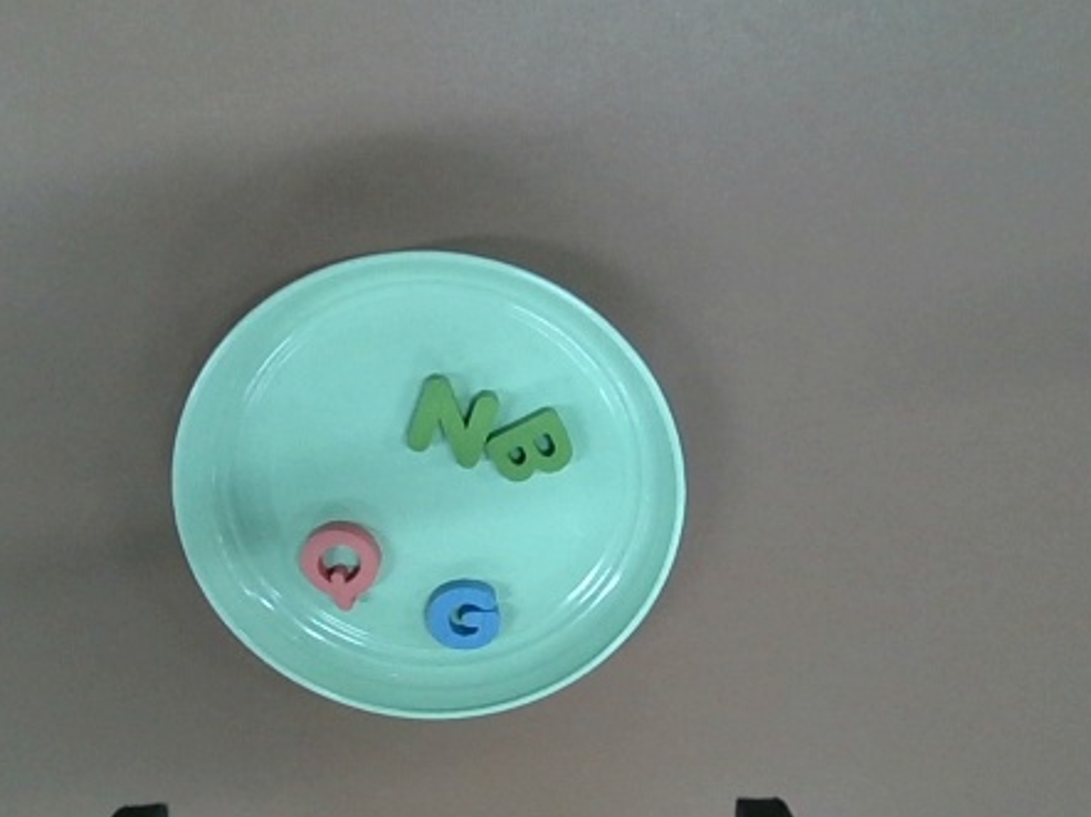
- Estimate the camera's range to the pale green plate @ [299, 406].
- Its depth is about 37.7 centimetres.
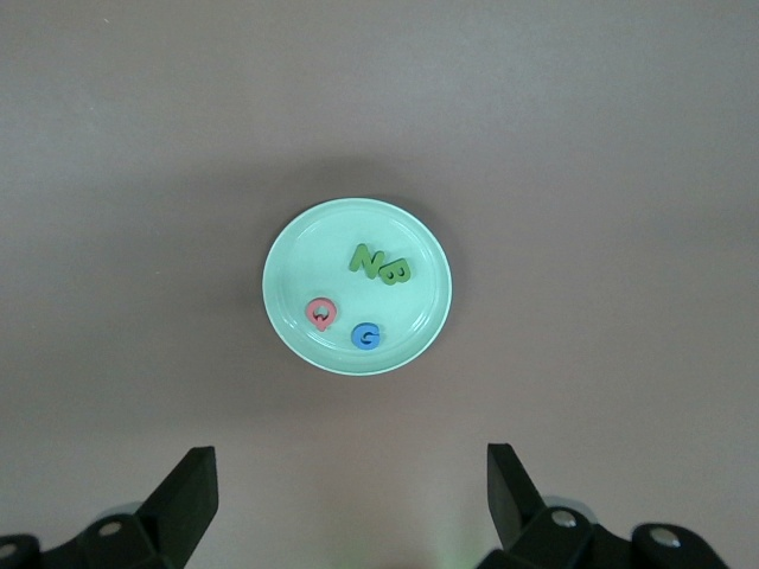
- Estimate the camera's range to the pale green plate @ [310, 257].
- Its depth is about 49.2 centimetres.
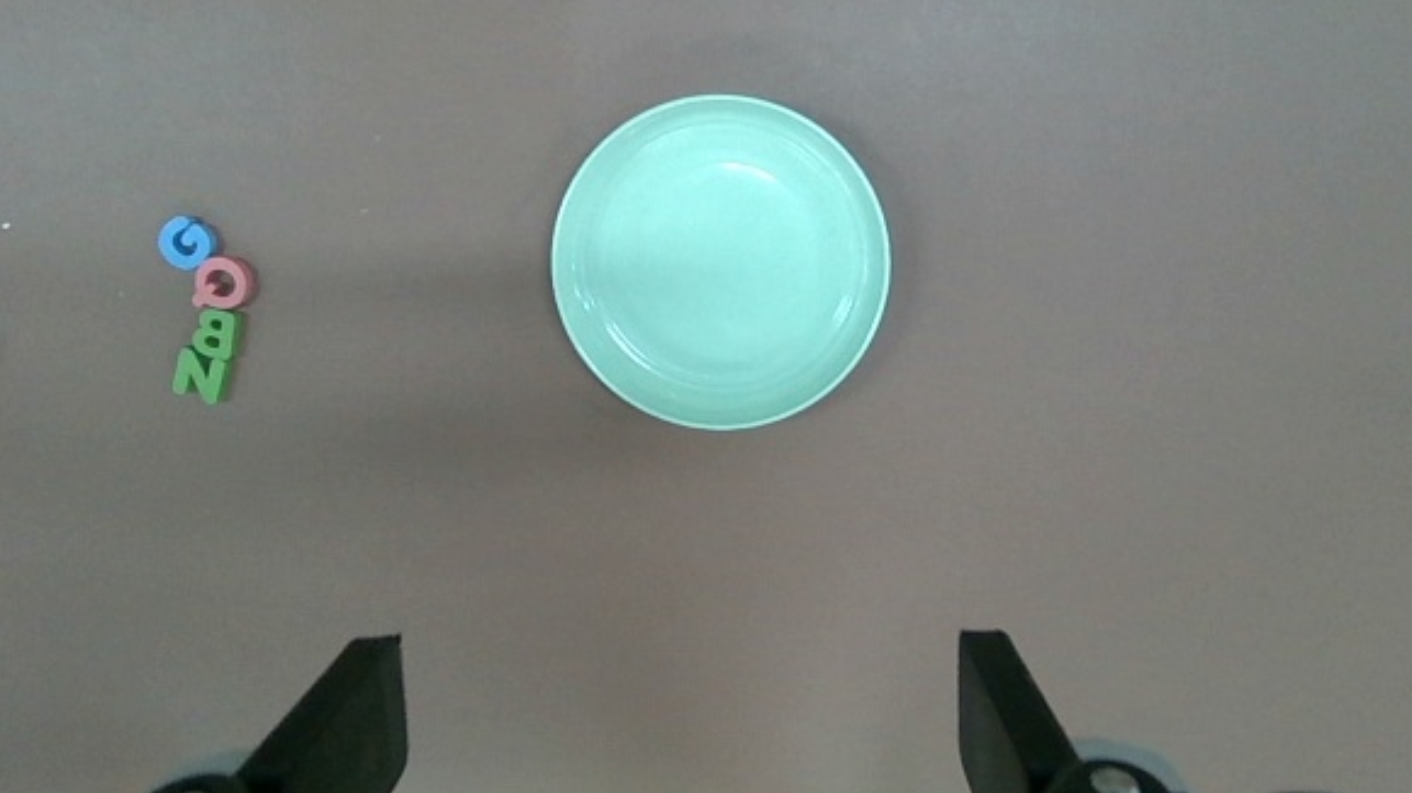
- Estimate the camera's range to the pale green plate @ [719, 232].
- Its depth is about 56.9 centimetres.
